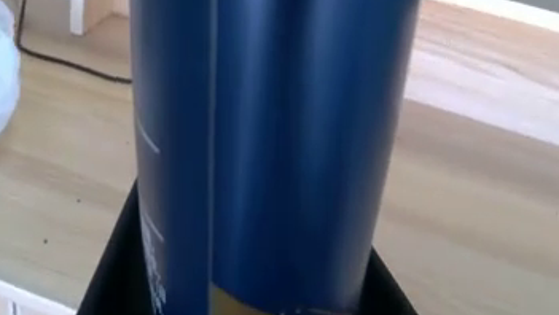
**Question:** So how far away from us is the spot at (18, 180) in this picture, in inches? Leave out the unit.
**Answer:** 14.9

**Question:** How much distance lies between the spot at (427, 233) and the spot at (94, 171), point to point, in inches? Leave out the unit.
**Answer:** 11.4

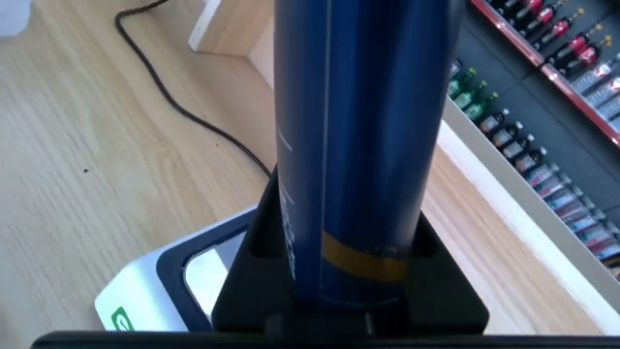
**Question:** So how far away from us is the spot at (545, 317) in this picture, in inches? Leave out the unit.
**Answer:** 12.1

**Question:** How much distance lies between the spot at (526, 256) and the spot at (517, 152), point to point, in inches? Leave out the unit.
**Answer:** 57.7

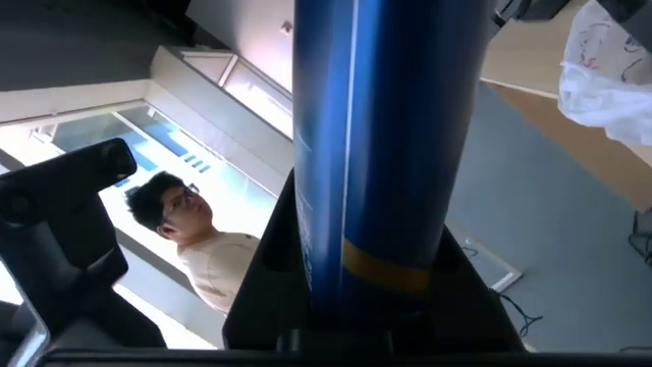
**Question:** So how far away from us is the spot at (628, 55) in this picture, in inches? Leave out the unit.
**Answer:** 16.0

